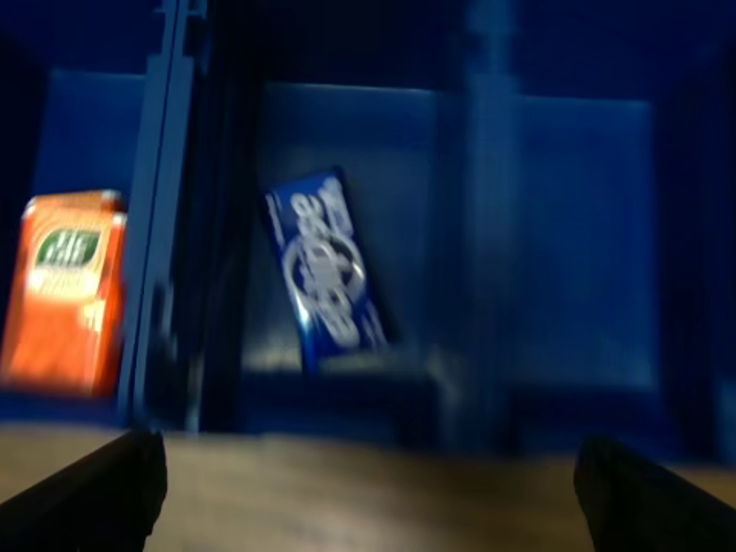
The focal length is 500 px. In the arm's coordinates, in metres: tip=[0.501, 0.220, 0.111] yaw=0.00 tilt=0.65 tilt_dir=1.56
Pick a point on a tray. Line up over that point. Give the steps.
Tray: pixel (333, 131)
Going straight down, the gripper lands at: (376, 395)
Offset right in the image ≈ -0.023 m
Offset up in the image ≈ 0.117 m
Image right, in the arm's axes = (cos(yaw), sin(yaw)) = (cos(0.00), sin(0.00)) = (1.000, 0.000)
Image up, in the arm's axes = (-sin(yaw), cos(yaw)) = (0.000, 1.000)
Move = offset right × image right + offset up × image up = -0.023 × (1.000, 0.000) + 0.117 × (0.000, 1.000) = (-0.023, 0.117) m
Target = tip + move = (0.501, 0.220) + (-0.023, 0.117) = (0.478, 0.337) m
Distance to move = √((-0.023)² + 0.117²) = 0.119 m
Lined up before moving (within 0.02 m)? 0.119 ≥ 0.02, so no
